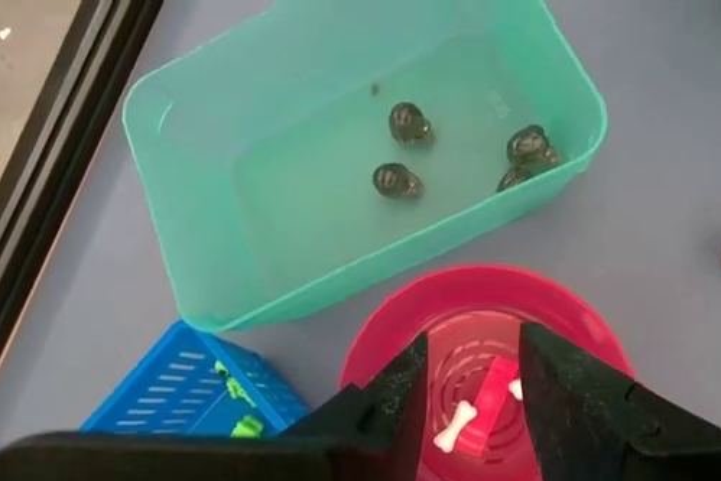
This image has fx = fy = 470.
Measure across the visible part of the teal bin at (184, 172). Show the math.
Real size ~ 18.4 cm
Opposite edges: (153, 222), (561, 33)
Apparent size = sqrt((561 - 153)**2 + (222 - 33)**2) = 450 px
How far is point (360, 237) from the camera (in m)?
0.250
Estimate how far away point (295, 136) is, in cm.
26.9
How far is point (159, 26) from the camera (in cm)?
30.2
